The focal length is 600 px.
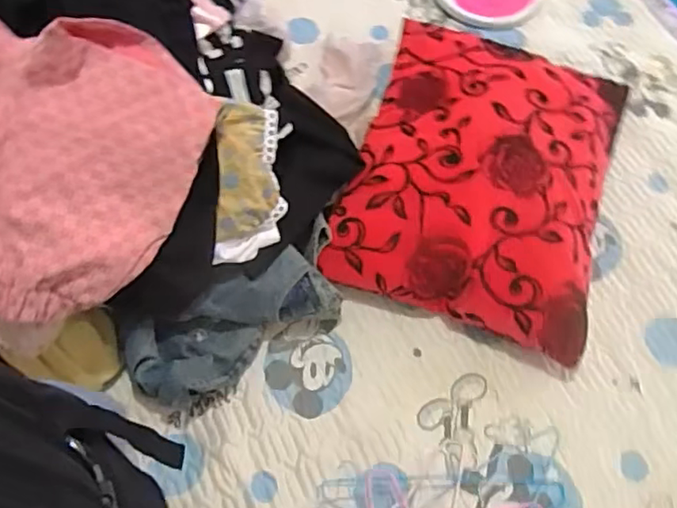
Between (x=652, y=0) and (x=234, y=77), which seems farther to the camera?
(x=652, y=0)

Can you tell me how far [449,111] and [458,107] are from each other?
0.057 ft

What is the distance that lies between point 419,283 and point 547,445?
0.322 m

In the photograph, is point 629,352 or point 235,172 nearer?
point 235,172

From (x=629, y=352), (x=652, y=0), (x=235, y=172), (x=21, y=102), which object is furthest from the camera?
(x=652, y=0)

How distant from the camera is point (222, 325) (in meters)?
0.975

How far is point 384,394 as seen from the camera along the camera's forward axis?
3.334 feet

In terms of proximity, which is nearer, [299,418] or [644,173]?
[299,418]

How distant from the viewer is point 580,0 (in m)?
1.362

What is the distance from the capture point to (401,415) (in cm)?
100.4

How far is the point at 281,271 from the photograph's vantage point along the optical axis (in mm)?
948

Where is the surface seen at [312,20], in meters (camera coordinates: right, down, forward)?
(-0.059, -0.518, 1.304)

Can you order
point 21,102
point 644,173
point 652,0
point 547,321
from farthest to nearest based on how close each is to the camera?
point 652,0
point 644,173
point 547,321
point 21,102

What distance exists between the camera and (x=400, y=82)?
3.681ft

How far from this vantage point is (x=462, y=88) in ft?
3.561

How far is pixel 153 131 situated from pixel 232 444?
49.2 cm

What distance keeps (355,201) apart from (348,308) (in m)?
0.184

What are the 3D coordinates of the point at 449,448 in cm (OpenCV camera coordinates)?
(17.3, 30.4, 98.8)

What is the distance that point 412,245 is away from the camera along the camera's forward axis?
1002 mm

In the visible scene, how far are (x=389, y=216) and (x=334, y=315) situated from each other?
0.188 m

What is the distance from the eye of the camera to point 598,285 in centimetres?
111.9

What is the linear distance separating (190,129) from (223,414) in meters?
0.456

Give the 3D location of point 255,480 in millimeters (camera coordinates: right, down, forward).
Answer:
(-125, 335, 918)
